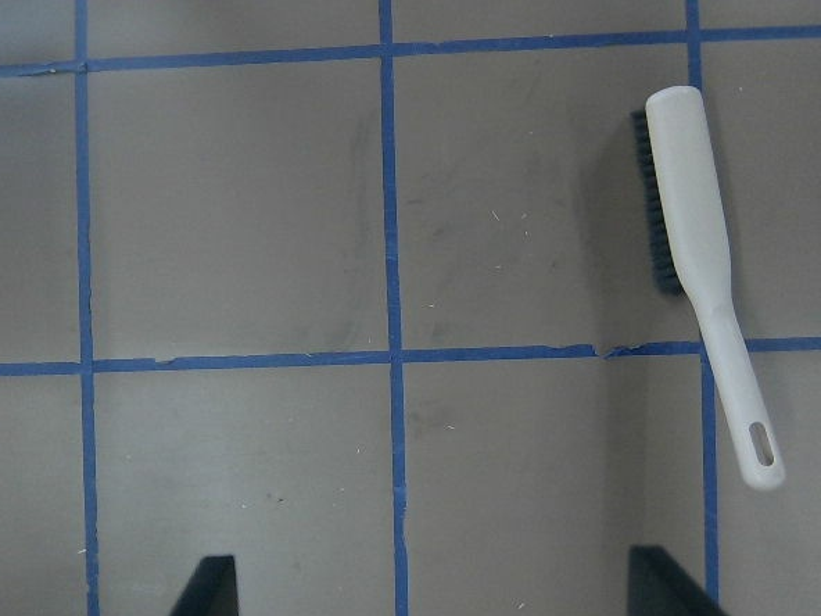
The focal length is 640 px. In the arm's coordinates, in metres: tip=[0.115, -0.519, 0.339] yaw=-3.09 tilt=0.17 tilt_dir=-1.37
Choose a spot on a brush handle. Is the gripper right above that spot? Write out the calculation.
Brush handle: pixel (757, 452)
Where the gripper would land: (412, 437)
Gap right in the image ~ 0.216 m
Gap up in the image ~ -0.005 m
Image right, in the arm's axes = (cos(yaw), sin(yaw)) = (cos(-3.09), sin(-3.09)) = (-0.999, -0.052)
Image up, in the arm's axes = (-sin(yaw), cos(yaw)) = (0.052, -0.999)
Move = gap right * image right + gap up * image up = 0.216 * (-0.999, -0.052) + (-0.005) * (0.052, -0.999) = (-0.216, -0.006) m
New position = tip + move = (0.115, -0.519) + (-0.216, -0.006) = (-0.101, -0.525) m
Distance to move = sqrt((-0.216)**2 + (-0.006)**2) = 0.216 m
Lined up (within 0.02 m)? 0.216 >= 0.02, so no
